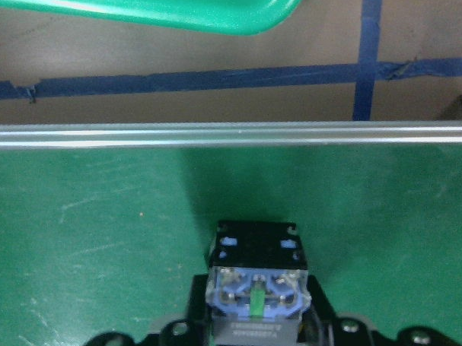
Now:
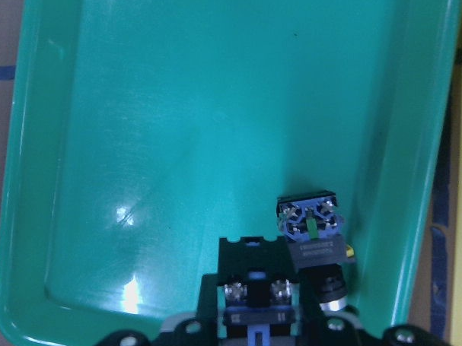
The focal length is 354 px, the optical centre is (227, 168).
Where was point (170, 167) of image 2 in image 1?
out of view
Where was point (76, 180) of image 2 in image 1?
out of view
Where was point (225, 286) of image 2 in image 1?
moved
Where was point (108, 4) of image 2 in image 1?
out of view
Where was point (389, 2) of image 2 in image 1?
out of view
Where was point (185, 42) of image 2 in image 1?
out of view
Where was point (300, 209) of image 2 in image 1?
moved
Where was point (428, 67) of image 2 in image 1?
out of view
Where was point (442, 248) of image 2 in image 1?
out of view
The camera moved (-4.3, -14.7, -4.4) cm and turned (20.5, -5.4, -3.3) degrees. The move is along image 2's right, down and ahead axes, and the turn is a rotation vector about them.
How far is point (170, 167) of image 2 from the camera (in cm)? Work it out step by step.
In image 1: out of view, so can't triangulate
Depth ≈ 23.4 cm
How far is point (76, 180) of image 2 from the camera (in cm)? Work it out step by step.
In image 1: out of view, so can't triangulate
Depth ≈ 24.1 cm
